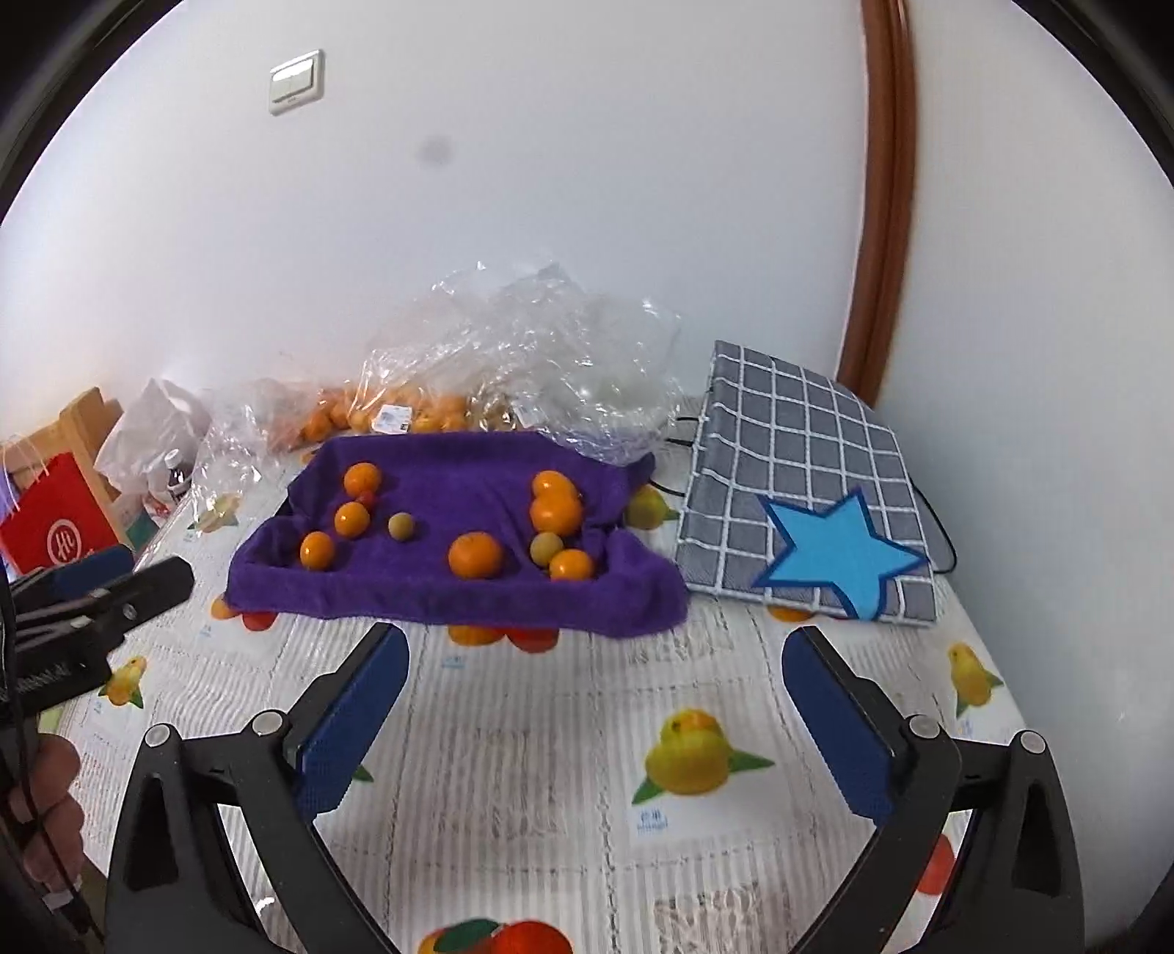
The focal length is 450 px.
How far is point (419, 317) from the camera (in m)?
0.504
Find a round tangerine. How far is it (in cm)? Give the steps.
Position in the image: (475, 555)
Edges: (447, 555), (503, 555)
Apparent size = 503 − 447 = 56 px
Real size ≈ 4.4 cm
Distance = focal length × real size / apparent size = 450 × 4.4 / 56 = 35.4 cm
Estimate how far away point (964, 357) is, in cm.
38.4
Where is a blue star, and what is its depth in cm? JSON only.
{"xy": [837, 551], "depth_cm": 34.6}
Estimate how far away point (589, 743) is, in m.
0.250
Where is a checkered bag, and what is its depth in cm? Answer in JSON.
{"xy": [784, 435], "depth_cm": 44.5}
